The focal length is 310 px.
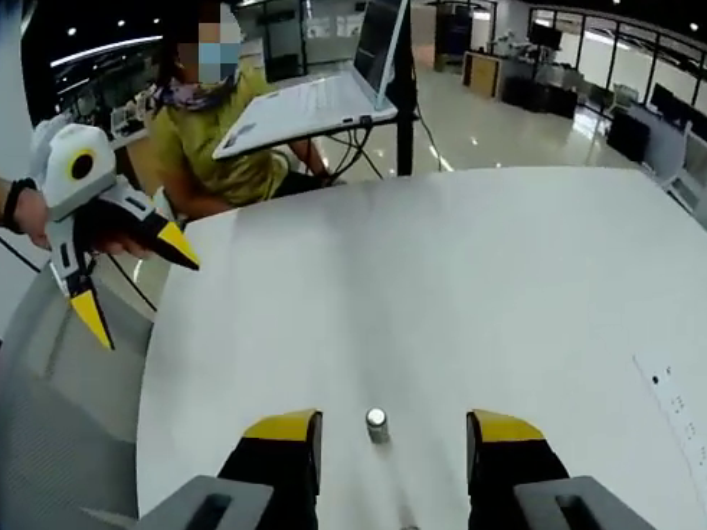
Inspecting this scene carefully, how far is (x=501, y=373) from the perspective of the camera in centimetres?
25.6

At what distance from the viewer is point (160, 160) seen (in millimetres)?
774

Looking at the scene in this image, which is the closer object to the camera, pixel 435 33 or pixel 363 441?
pixel 363 441

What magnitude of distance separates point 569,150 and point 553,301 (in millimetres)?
3259

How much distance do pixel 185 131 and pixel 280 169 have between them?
417mm

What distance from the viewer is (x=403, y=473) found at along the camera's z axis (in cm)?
20.4

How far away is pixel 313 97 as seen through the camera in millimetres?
501

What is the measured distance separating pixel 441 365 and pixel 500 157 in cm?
254.9

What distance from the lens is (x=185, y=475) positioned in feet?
0.675

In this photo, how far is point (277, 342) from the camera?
31.2 centimetres

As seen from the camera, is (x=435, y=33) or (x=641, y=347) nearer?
(x=641, y=347)

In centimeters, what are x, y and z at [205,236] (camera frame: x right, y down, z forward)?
(-25.3, -5.0, 47.5)

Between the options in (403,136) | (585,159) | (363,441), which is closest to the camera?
(363,441)

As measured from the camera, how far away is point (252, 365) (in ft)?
0.964

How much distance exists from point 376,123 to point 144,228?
1.027ft

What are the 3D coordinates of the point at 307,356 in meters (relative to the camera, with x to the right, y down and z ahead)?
(-0.048, 0.091, 0.296)

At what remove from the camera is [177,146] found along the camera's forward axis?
764 mm
